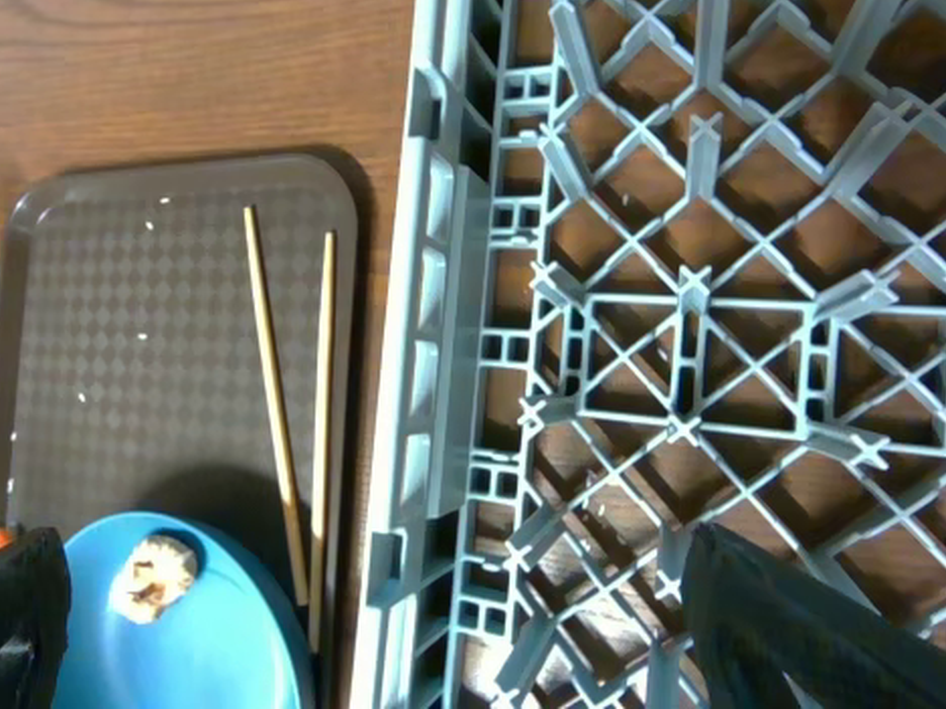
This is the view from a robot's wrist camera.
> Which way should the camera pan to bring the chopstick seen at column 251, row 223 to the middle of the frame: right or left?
left
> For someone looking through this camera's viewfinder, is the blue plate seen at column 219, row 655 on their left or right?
left
